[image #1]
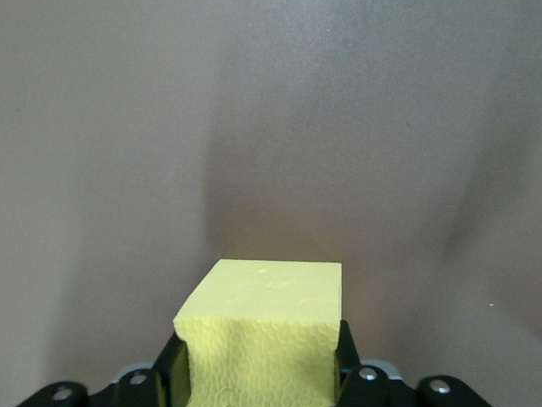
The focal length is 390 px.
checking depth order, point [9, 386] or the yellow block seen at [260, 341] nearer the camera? yellow block seen at [260, 341]
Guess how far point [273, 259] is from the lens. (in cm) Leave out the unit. 19.1
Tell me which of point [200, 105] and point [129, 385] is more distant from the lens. point [200, 105]
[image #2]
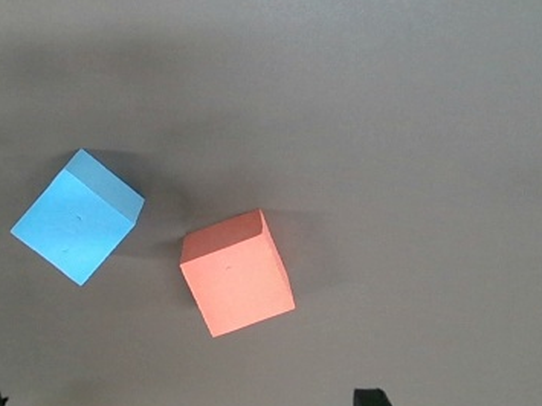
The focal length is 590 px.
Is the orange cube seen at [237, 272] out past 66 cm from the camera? No
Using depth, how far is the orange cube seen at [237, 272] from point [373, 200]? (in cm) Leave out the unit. 12.3
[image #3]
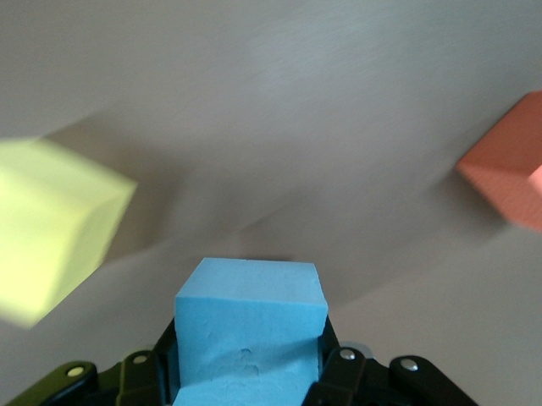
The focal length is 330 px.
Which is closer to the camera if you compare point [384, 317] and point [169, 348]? point [169, 348]
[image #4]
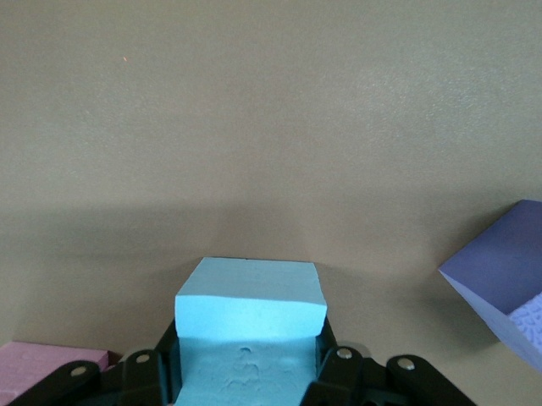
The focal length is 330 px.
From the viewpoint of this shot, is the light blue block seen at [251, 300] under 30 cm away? Yes
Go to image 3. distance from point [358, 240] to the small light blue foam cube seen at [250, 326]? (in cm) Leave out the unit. 11.9
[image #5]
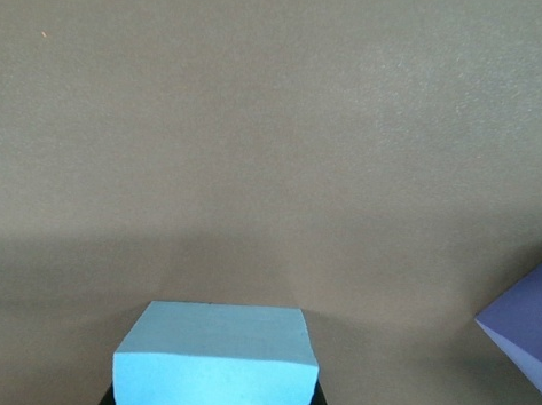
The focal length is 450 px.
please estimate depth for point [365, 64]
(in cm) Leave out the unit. 17.6
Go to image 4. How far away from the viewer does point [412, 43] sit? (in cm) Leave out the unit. 16.9
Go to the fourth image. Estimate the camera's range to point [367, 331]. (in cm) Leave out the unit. 18.9
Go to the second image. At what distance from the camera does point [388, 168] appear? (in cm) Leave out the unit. 45.1
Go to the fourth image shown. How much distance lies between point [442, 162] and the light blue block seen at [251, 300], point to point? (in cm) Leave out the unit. 12.7
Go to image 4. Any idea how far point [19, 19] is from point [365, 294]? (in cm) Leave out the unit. 24.1
